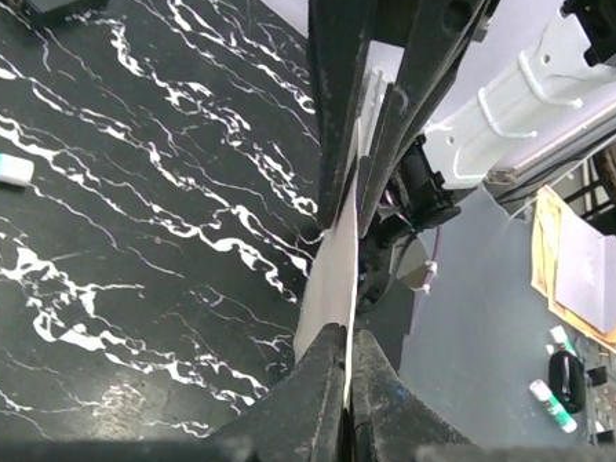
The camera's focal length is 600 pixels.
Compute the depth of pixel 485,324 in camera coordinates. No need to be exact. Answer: 30 in
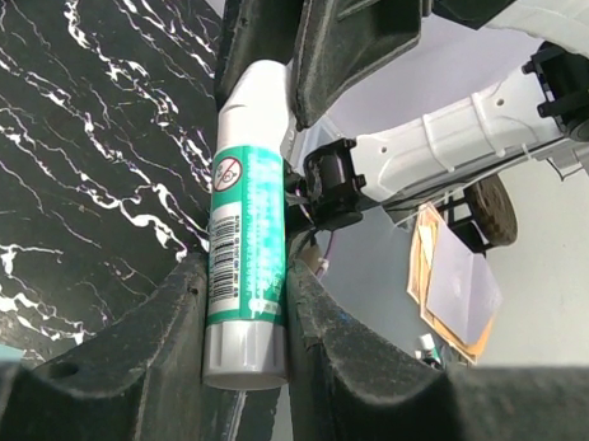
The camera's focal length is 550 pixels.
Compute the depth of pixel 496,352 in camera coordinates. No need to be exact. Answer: 104 in
